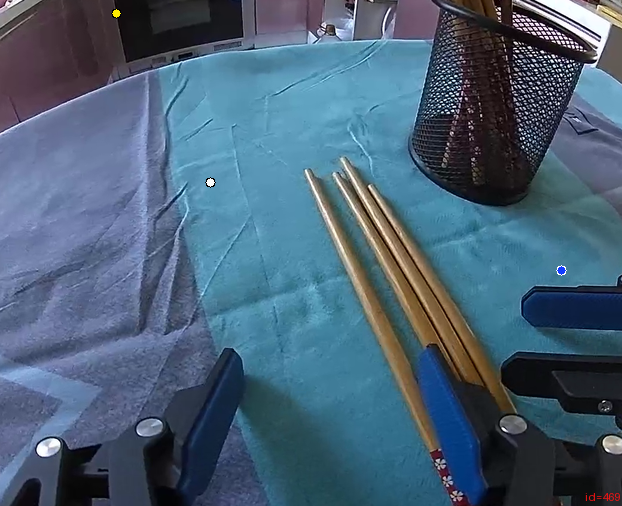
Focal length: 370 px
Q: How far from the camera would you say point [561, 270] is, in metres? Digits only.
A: 0.156
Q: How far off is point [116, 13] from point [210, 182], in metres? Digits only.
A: 2.190
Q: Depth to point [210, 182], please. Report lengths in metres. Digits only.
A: 0.187
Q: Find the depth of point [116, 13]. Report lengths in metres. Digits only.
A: 1.559
